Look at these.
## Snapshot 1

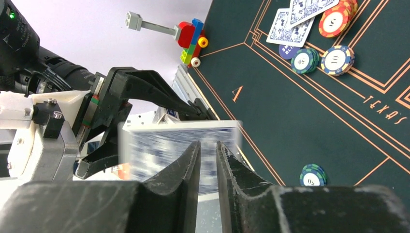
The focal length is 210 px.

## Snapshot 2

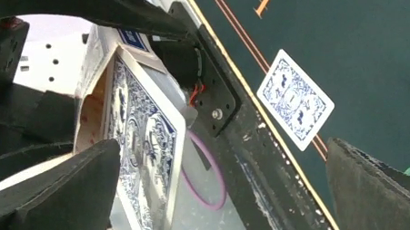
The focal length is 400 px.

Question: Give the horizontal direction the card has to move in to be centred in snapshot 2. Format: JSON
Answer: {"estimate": "left"}

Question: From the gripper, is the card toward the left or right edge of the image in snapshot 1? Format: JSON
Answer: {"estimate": "right"}

